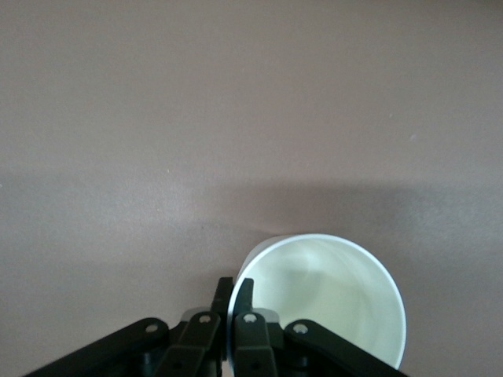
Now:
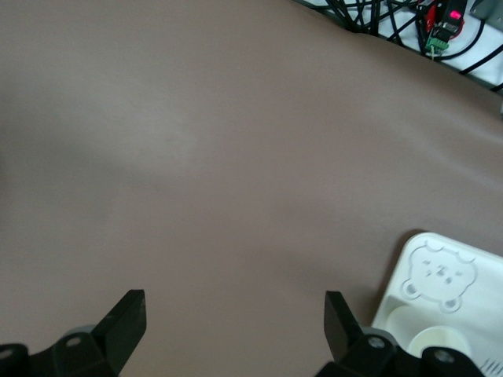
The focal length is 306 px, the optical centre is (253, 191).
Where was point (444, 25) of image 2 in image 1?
out of view
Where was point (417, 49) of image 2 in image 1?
out of view
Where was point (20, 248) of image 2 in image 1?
out of view
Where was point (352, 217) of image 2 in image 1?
out of view
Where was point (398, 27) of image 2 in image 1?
out of view
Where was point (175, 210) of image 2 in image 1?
out of view
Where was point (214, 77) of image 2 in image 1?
[375, 168]
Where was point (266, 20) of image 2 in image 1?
[429, 34]
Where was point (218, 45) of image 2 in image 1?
[362, 107]
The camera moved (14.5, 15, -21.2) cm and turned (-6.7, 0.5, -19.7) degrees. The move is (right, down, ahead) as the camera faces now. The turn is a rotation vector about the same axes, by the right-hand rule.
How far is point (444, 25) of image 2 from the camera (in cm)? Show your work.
Same point in image 1: out of view, so can't triangulate
Depth by eye ≈ 40.7 cm
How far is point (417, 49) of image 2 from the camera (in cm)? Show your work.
Same point in image 1: out of view, so can't triangulate
Depth by eye ≈ 43.2 cm
